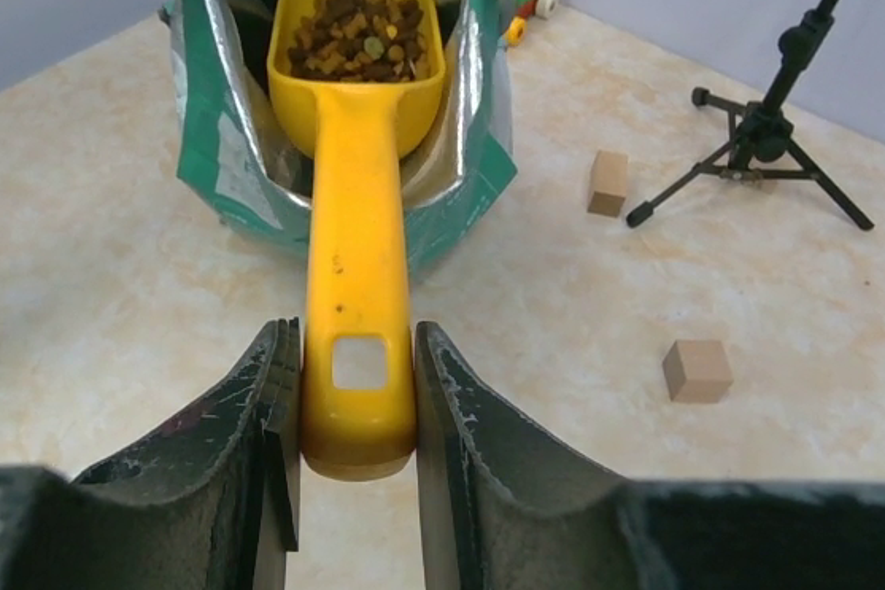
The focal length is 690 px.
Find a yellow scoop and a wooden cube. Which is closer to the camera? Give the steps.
Yellow scoop: pixel (356, 124), depth: about 18.3 cm
Wooden cube: pixel (698, 372), depth: about 42.8 cm
Comparison: 18.3 < 42.8
Closer: yellow scoop
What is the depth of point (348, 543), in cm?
39.3
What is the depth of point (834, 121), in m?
0.628
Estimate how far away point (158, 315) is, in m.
0.495
